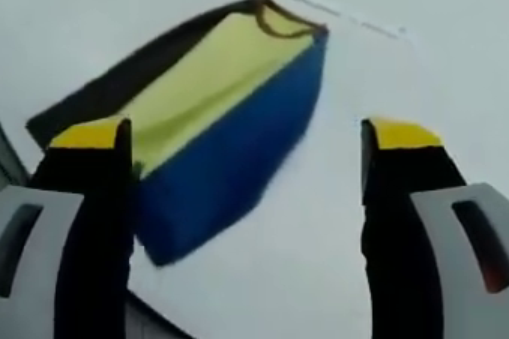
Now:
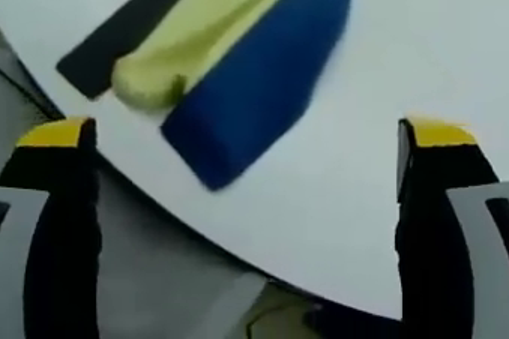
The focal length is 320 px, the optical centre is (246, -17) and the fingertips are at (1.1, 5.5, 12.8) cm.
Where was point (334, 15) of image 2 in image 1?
[297, 117]
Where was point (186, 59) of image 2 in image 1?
[148, 144]
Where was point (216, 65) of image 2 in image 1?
[175, 155]
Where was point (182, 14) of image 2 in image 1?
[149, 100]
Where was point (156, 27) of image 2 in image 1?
[124, 108]
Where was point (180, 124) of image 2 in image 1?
[134, 204]
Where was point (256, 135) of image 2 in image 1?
[207, 221]
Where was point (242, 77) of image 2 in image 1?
[199, 169]
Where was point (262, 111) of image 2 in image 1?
[215, 200]
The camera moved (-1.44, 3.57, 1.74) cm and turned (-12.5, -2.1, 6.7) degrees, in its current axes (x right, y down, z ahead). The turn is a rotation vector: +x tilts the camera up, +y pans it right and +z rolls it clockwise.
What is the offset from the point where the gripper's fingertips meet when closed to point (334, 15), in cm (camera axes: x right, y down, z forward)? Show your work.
Same point in image 1: (297, 117)
Lens distortion: too large to triangulate
Estimated depth ~ 37.6 cm
Right of the camera ~ 10.6 cm
Down from the camera ~ 3.9 cm
Offset = (right, down, depth) - fingertips = (10.6, 3.9, 37.6) - (1.1, 5.5, 12.8) = (9.5, -1.6, 24.8) cm
Would the fingertips close on that exact spot? no
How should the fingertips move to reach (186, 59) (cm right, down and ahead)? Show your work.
Same point in image 1: (148, 144)
Lens distortion: too large to triangulate
Estimated depth ~ 32.2 cm
Right of the camera ~ -6.2 cm
Down from the camera ~ 7.9 cm
Offset = (right, down, depth) - fingertips = (-6.2, 7.9, 32.2) - (1.1, 5.5, 12.8) = (-7.3, 2.4, 19.4) cm
Would the fingertips close on that exact spot? no
